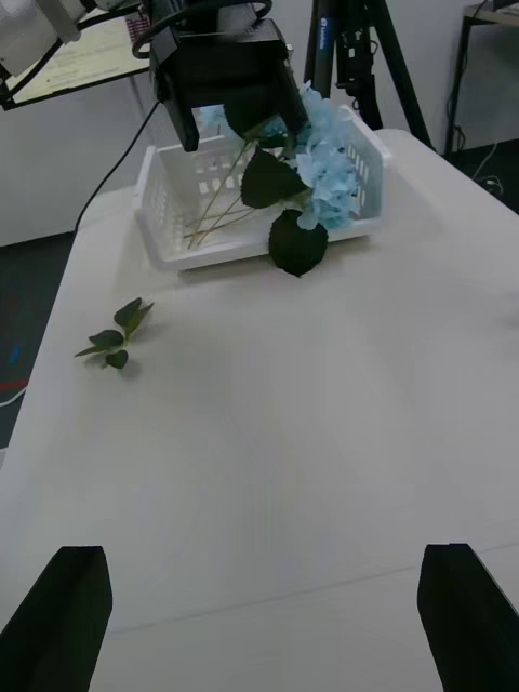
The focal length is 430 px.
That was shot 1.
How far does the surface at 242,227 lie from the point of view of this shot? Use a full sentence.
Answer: The surface at 242,227 lies at roughly 72.3cm from the camera.
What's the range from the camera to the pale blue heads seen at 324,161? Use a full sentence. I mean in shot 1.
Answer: The distance from the camera to the pale blue heads seen at 324,161 is 55.2cm.
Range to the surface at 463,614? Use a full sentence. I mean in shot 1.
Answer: The camera's distance to the surface at 463,614 comes out to 8.3cm.
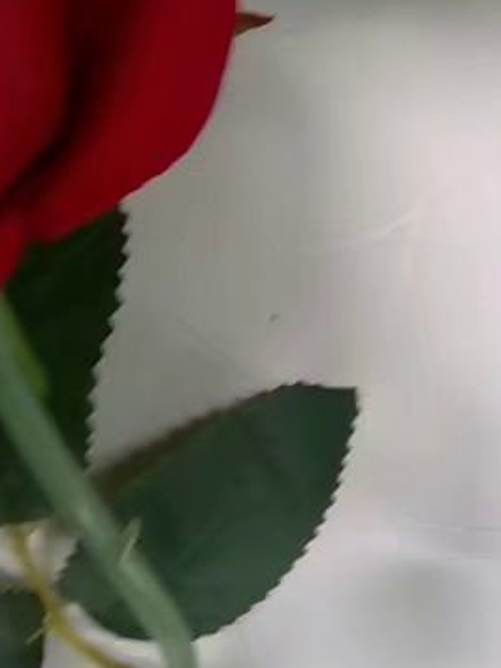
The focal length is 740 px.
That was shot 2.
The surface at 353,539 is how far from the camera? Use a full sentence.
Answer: From the lens, the surface at 353,539 is about 12.4cm away.
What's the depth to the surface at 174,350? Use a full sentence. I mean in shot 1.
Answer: The z-distance from the camera to the surface at 174,350 is 53.9cm.
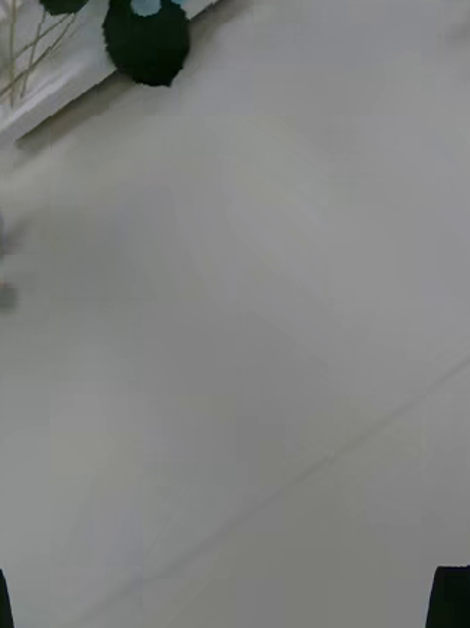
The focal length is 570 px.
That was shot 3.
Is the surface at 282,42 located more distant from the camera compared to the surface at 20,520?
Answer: yes
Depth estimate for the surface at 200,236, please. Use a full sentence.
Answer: Relative to the camera, the surface at 200,236 sits at a depth of 46.0cm.
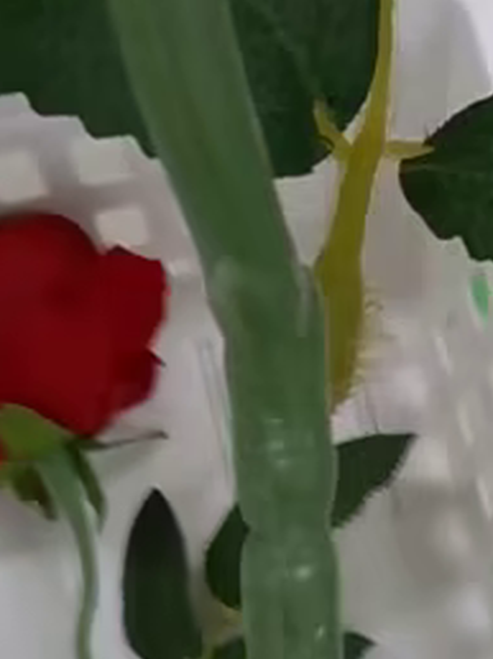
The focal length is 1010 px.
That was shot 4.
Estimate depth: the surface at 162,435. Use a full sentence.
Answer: From the viewpoint of this photo, the surface at 162,435 is 32.9cm away.
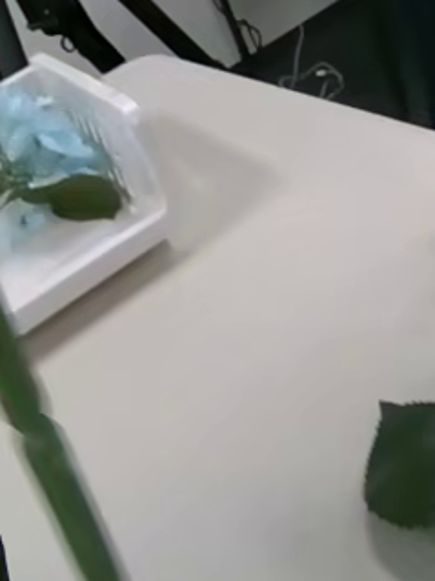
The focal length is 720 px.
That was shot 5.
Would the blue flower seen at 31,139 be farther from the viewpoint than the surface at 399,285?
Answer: yes
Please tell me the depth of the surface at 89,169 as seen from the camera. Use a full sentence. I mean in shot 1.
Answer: From the lens, the surface at 89,169 is about 211.3cm away.
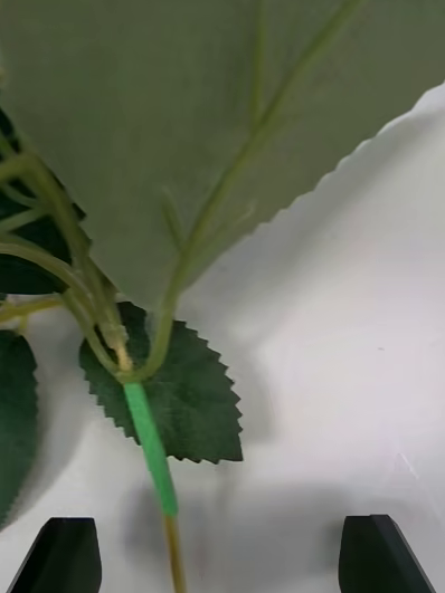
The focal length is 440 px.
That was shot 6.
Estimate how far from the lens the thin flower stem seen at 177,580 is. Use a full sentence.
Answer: The thin flower stem seen at 177,580 is at a depth of 9.7cm.
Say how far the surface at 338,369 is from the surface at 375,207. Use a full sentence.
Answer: The 3D distance between the surface at 338,369 and the surface at 375,207 comes to 3.8cm.
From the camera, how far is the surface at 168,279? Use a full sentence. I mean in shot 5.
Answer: In camera coordinates, the surface at 168,279 has a depth of 55.8cm.
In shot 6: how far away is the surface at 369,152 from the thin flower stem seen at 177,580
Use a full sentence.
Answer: As the crow flies, the thin flower stem seen at 177,580 to the surface at 369,152 is 10.6cm.
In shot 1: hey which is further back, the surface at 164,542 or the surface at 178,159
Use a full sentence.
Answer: Between the surface at 164,542 and the surface at 178,159, the object deeper in the scene is the surface at 178,159.
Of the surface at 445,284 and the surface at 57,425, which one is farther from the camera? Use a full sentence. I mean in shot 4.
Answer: Of the two, the surface at 57,425 and the surface at 445,284, the farther is the surface at 445,284.
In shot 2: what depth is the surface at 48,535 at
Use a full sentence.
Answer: The surface at 48,535 lies at roughly 12.6cm from the camera.
